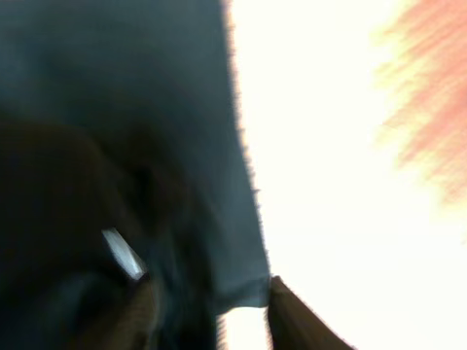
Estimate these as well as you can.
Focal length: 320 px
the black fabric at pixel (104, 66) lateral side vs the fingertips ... left
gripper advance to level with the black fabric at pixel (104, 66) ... 0.081 m
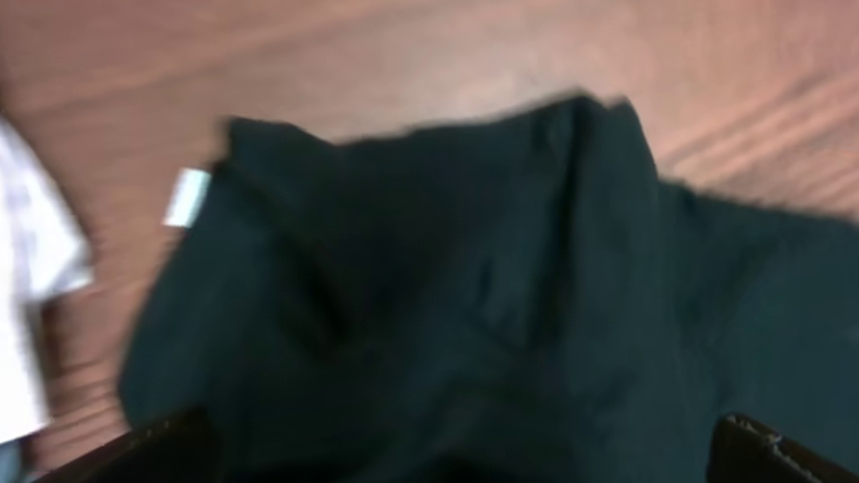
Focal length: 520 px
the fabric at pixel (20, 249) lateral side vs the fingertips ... left
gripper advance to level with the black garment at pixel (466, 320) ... 0.121 m
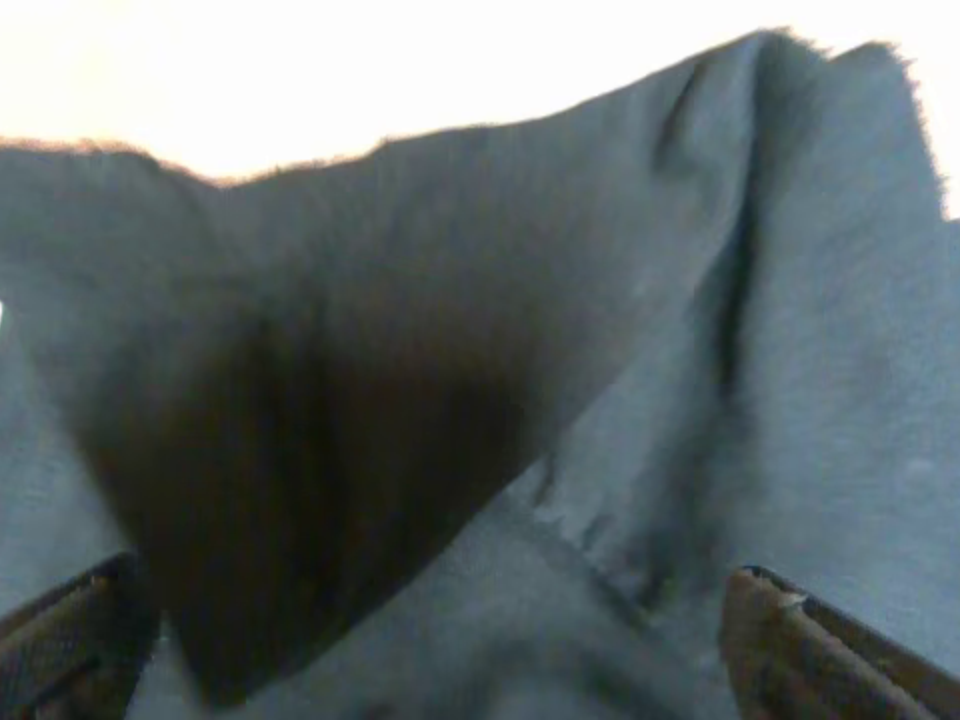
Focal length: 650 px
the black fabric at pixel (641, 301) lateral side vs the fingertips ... right
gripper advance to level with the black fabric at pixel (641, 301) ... 0.065 m
